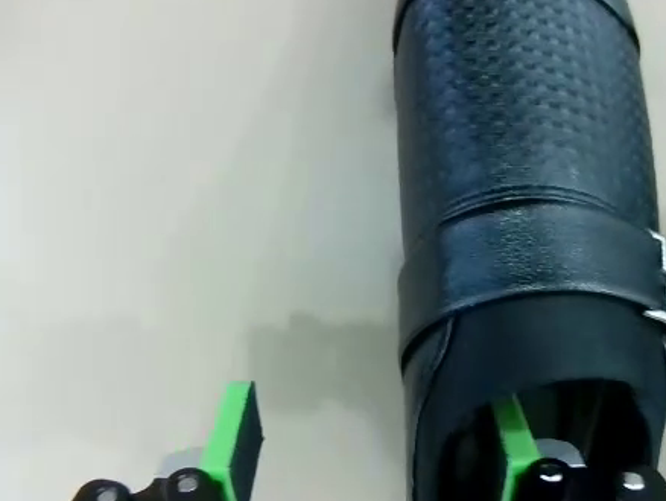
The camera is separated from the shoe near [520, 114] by 12.6 centimetres.
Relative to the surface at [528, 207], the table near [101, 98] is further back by 8.4 centimetres.
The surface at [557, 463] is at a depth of 9.6 centimetres.
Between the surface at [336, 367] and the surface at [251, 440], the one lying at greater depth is the surface at [336, 367].
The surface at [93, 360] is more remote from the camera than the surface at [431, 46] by 7.6 centimetres.
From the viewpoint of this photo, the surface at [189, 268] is 20.9 centimetres away.
